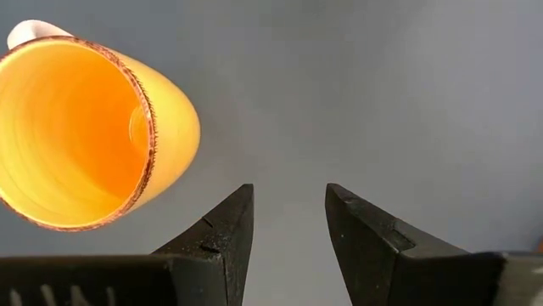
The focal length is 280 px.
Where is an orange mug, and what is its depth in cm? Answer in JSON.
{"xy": [81, 136], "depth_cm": 17.0}
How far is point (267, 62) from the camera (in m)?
0.214
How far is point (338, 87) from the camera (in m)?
0.212
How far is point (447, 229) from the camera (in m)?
0.215
